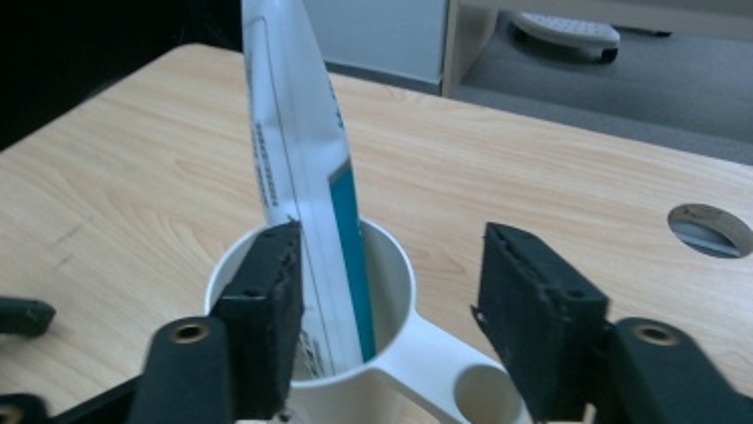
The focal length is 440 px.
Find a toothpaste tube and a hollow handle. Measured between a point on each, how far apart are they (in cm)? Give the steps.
Toothpaste tube: pixel (305, 180), depth ≈ 15.6 cm
Hollow handle: pixel (449, 378), depth ≈ 12.9 cm
Difference in the image plane ≈ 7.6 cm
Depth difference = 15.6 - 12.9 = 2.7 cm
Distance = √(difference in the image plane² + depth difference²) = √(7.6² + 2.7²) = 8.1 cm
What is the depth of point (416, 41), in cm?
144.1
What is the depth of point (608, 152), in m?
0.350
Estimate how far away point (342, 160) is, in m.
0.158
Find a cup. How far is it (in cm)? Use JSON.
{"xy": [338, 420], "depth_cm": 15.6}
